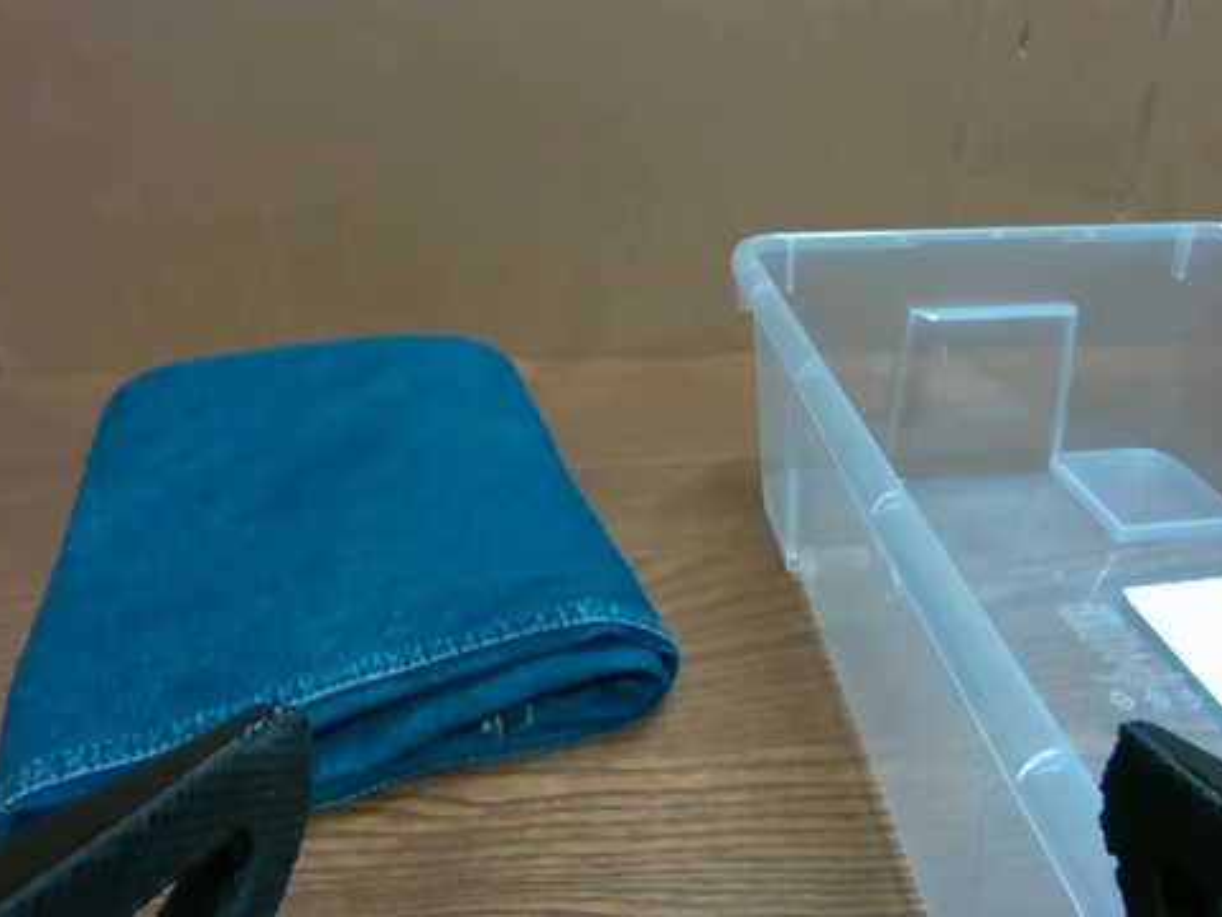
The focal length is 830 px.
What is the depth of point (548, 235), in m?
0.57
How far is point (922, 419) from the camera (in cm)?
45.1
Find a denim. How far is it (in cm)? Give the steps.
Location: (342, 559)
Edge pixels: (41, 604), (611, 544)
Size in the image = sqrt((611 - 41)**2 + (604 - 544)**2) = 573 px
Real size ~ 21.0 cm
Distance from the camera = focal length * real size / size in the image = 830 * 21.0 / 573 = 30.4 cm
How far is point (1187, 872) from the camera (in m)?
0.08
